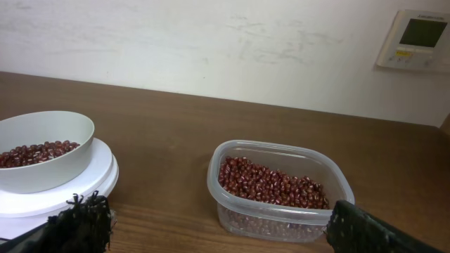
Should the end effector go left or right so it's aligned with the white bowl at column 38, row 127?
Left

How far back from the lens is the white bowl at column 38, row 127?
30.6 cm

